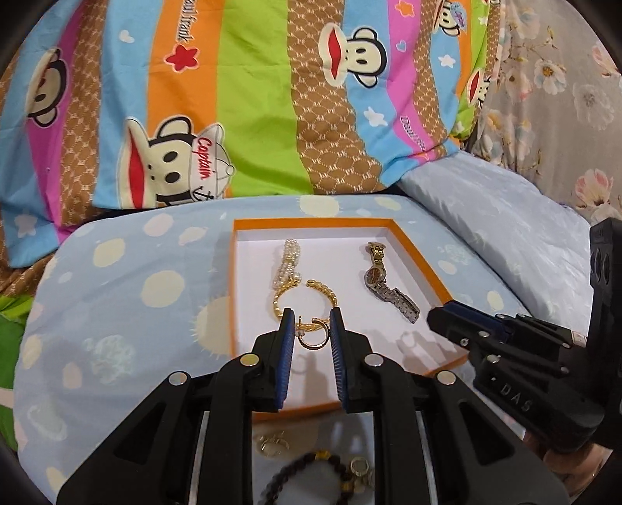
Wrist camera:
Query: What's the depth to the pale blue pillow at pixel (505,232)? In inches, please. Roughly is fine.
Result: 14
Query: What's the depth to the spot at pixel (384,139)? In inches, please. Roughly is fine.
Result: 19
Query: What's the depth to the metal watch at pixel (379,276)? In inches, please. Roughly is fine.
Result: 10
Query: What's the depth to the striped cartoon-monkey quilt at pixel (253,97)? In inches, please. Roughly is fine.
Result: 14
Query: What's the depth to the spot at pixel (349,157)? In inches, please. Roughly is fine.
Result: 17
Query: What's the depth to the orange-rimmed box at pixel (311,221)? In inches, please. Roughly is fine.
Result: 11
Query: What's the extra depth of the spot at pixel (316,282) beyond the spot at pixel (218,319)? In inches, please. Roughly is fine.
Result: 2
